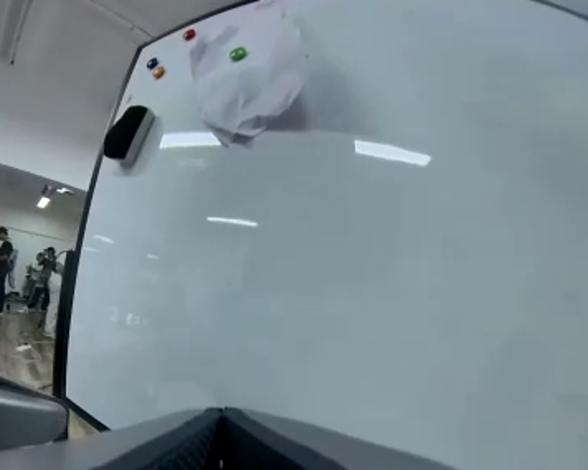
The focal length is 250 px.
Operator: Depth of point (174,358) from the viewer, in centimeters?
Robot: Approximately 25.1cm.
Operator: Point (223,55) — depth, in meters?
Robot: Maybe 0.356m.
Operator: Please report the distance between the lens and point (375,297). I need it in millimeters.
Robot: About 229mm.
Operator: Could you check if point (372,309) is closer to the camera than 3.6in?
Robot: no
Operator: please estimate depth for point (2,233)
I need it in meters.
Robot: Approximately 2.443m.
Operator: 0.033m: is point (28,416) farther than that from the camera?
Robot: yes
